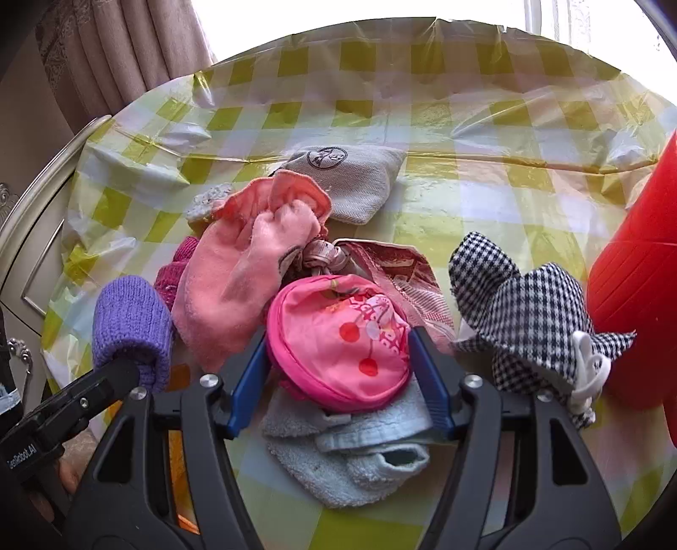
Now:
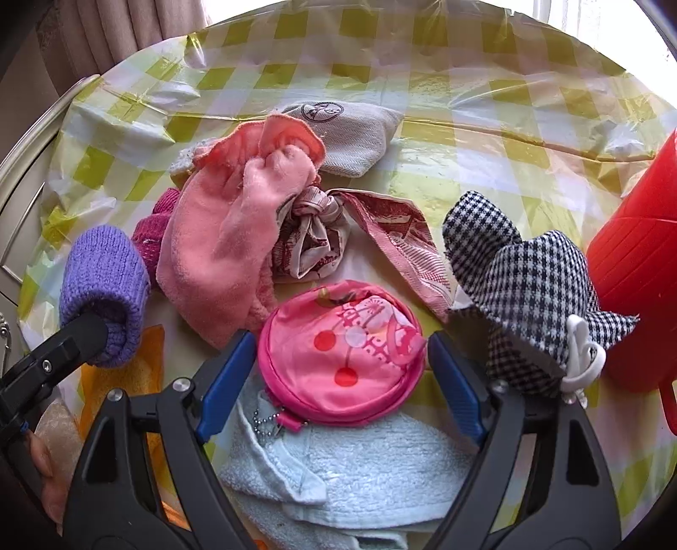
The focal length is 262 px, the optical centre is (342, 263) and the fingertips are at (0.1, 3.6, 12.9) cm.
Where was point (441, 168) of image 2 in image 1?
[445, 204]
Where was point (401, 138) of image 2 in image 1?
[406, 176]
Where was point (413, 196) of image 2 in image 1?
[418, 238]
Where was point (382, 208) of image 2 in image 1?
[387, 254]
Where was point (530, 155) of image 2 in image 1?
[532, 178]
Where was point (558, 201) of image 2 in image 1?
[561, 224]
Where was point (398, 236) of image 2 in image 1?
[403, 279]
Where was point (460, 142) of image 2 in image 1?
[462, 175]
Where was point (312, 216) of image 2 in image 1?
[321, 268]
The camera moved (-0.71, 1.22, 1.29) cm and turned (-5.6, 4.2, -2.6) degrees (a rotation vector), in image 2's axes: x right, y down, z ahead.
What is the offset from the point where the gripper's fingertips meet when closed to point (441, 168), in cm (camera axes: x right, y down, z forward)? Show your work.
In image 1: (445, 204)
Lens distortion: too large to triangulate
Depth by eye ≈ 20.1 cm
Right of the camera ≈ 8.5 cm
Down from the camera ≈ -8.2 cm
Offset = (right, down, depth) − fingertips = (8.5, -8.2, 20.1) − (0.1, 3.6, 12.9) = (8.4, -11.8, 7.2) cm
Between the fingers? no
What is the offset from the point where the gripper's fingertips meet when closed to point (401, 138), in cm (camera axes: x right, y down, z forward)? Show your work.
In image 1: (406, 176)
Lens distortion: too large to triangulate
Depth by eye ≈ 23.1 cm
Right of the camera ≈ 5.8 cm
Down from the camera ≈ -12.3 cm
Offset = (right, down, depth) − fingertips = (5.8, -12.3, 23.1) − (0.1, 3.6, 12.9) = (5.7, -15.9, 10.2) cm
Between the fingers? no
